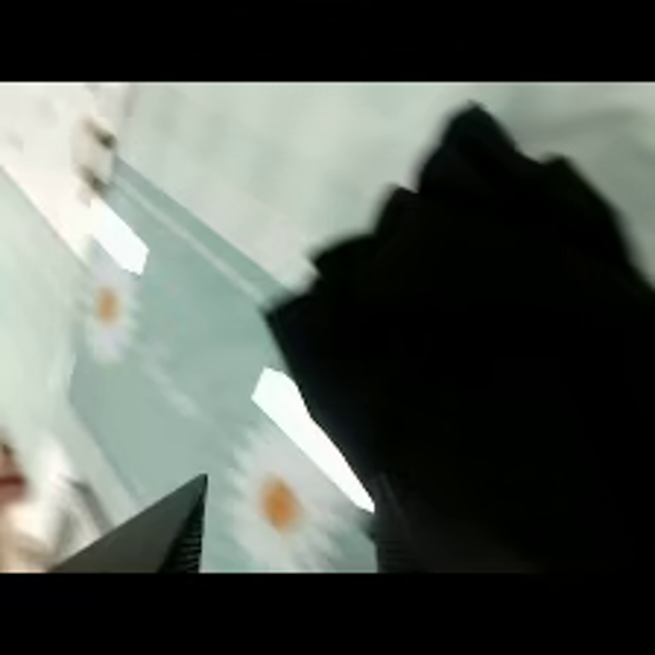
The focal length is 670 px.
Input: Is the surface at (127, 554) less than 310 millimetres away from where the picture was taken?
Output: yes
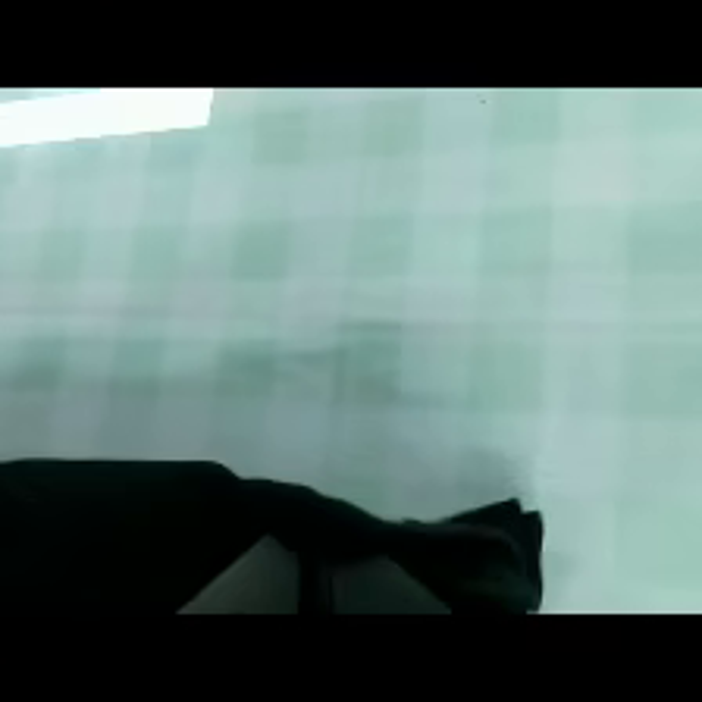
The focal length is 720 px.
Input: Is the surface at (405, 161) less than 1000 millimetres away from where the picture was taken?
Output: yes
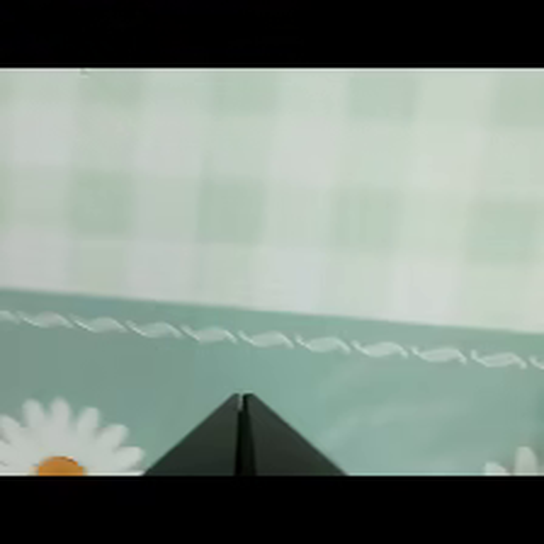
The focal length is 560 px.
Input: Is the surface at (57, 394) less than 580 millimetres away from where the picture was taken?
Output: yes
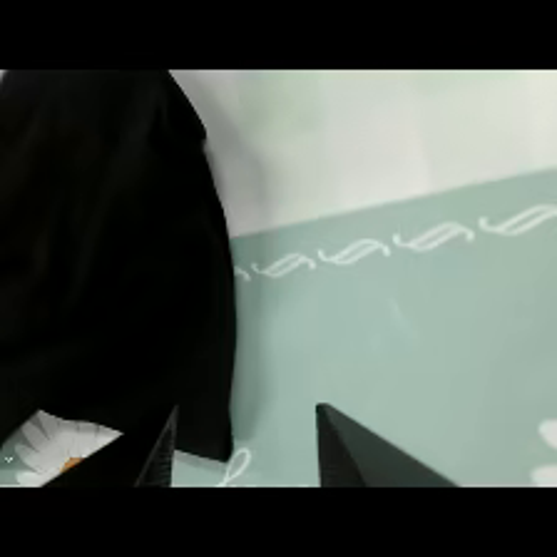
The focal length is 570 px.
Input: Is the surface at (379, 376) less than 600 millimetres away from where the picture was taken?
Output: yes
